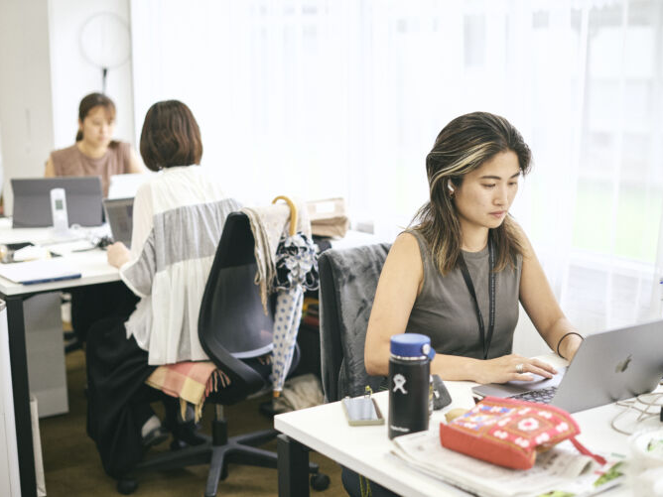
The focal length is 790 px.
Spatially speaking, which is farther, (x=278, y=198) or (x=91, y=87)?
(x=91, y=87)

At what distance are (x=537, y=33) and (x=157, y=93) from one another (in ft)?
10.4

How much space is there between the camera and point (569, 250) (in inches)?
99.8

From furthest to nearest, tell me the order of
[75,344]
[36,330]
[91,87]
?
[91,87], [75,344], [36,330]

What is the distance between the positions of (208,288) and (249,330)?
0.21m

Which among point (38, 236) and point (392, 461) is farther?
point (38, 236)

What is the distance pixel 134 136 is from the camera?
17.3 ft

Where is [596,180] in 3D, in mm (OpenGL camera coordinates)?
(827, 214, -2468)

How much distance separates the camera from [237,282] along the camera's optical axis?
2.44m

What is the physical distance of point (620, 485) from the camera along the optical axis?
1.14m

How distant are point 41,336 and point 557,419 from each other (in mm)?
2561

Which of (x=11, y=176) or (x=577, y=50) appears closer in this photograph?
(x=577, y=50)

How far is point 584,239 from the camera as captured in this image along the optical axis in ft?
8.29

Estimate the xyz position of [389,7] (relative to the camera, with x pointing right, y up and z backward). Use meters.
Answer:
(0.23, 0.96, -3.16)

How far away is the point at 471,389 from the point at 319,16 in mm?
2462

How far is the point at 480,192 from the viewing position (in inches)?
71.5

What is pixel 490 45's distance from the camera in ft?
8.90

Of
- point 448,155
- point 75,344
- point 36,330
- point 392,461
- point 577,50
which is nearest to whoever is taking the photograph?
point 392,461

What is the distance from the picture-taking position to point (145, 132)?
8.59ft

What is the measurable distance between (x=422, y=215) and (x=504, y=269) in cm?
24

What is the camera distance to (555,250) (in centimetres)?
258

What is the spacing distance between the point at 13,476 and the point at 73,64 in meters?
3.36

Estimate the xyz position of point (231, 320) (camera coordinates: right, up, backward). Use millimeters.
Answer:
(-310, -225, -2455)
